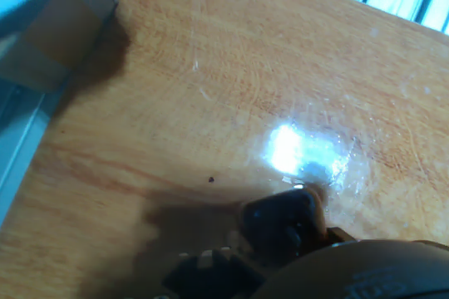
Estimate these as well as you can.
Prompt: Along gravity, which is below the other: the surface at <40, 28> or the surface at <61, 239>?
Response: The surface at <61, 239>.

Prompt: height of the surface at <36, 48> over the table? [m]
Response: About 0.060 m.

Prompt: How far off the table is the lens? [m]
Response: About 0.293 m.

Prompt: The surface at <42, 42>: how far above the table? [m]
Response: About 0.059 m.

